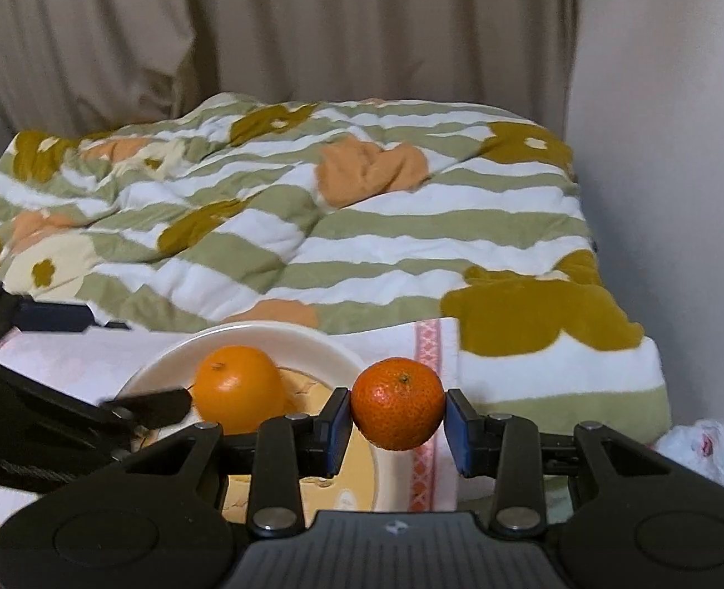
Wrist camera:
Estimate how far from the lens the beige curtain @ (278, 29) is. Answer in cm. Looks like 108.8 cm.
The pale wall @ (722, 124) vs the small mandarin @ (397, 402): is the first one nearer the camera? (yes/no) No
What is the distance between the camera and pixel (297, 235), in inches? Pixel (297, 235) sits about 27.2 in away.
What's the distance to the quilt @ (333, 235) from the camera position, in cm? About 70.5 cm.
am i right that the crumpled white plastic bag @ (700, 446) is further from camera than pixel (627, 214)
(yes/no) No
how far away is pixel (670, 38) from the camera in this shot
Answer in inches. 18.0 in or so.
